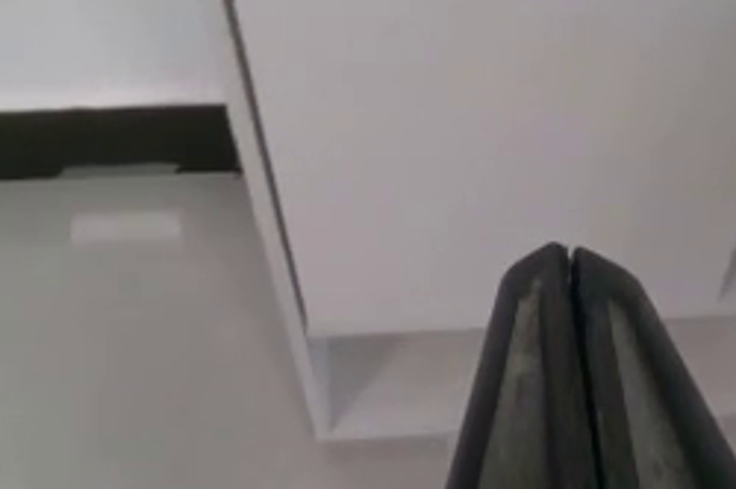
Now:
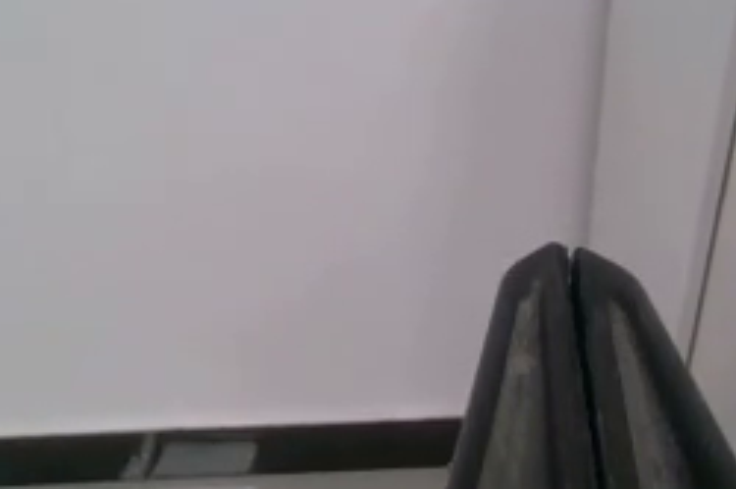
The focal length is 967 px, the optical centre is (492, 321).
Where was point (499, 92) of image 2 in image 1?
out of view
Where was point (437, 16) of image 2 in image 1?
out of view
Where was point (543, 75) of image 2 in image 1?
out of view
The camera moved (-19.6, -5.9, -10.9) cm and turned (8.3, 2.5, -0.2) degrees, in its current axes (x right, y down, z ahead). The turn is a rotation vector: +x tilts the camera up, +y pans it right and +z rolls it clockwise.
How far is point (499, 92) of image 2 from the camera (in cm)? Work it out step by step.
Same point in image 1: out of view, so can't triangulate
Estimated depth ~ 56.5 cm
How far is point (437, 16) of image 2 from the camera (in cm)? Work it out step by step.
Same point in image 1: out of view, so can't triangulate
Estimated depth ~ 53.2 cm
